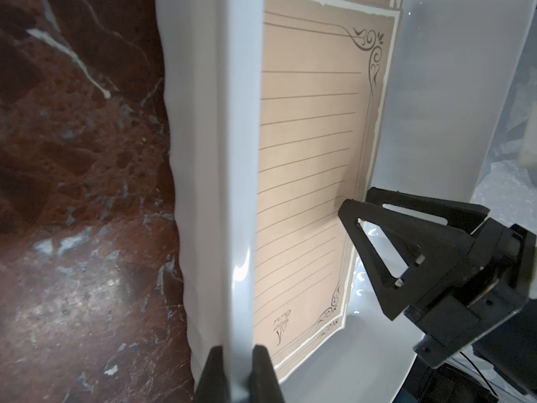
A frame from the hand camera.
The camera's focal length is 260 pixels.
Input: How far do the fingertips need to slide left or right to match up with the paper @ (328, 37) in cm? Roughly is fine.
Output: Right 5 centimeters
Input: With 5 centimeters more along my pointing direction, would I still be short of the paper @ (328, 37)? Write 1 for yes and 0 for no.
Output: 1
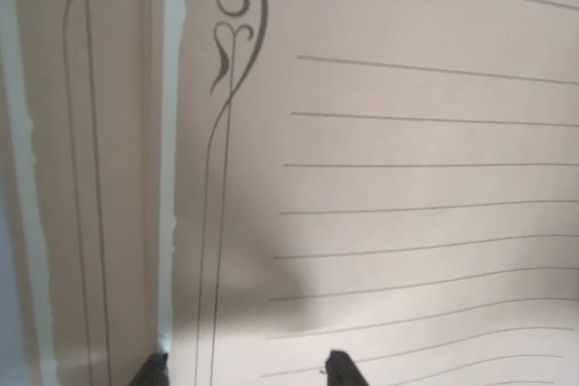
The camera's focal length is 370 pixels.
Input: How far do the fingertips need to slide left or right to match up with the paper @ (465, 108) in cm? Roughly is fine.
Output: Right 6 centimeters
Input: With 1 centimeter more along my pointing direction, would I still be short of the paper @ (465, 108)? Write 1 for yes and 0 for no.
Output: 1
